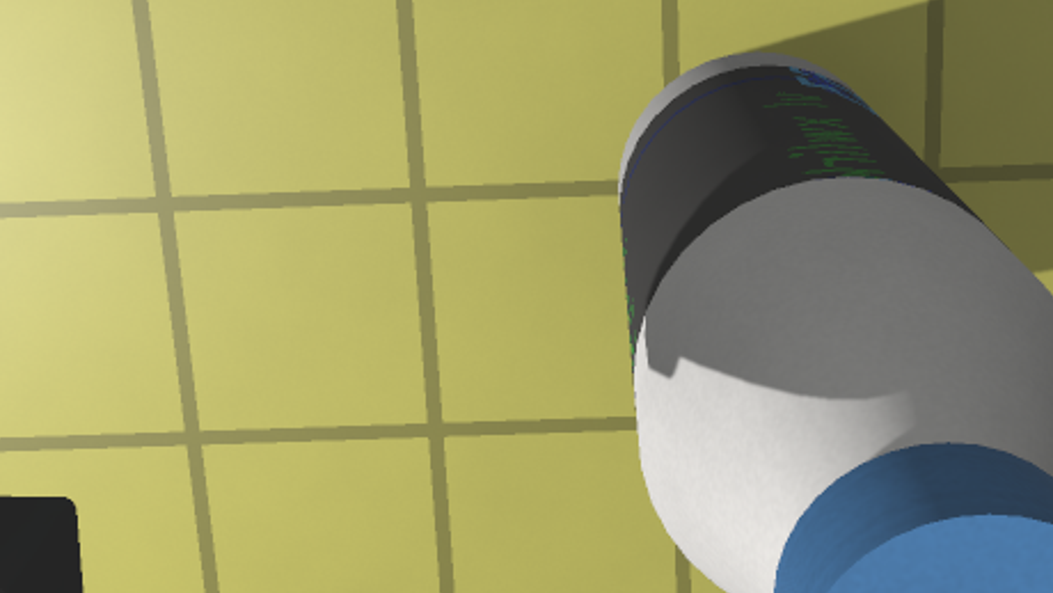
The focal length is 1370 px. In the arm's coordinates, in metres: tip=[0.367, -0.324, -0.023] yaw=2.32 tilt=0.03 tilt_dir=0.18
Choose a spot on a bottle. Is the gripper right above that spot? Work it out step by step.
Bottle: at (868, 415)
Going straight down, the gripper lands at: (656, 428)
Error right in the image ≈ 0.019 m
Error up in the image ≈ 0.013 m
Image right, in the arm's axes = (cos(yaw), sin(yaw)) = (cos(2.32), sin(2.32)) = (-0.681, 0.732)
Image up, in the arm's axes = (-sin(yaw), cos(yaw)) = (-0.732, -0.681)
Move = error right × image right + error up × image up = 0.019 × (-0.681, 0.732) + 0.013 × (-0.732, -0.681) = (-0.022, 0.005) m
New position = tip + move = (0.367, -0.324) + (-0.022, 0.005) = (0.345, -0.319) m
Distance to move = √((-0.022)² + 0.005²) = 0.023 m
Lined up (within 0.02 m)? 0.023 ≥ 0.02, so no
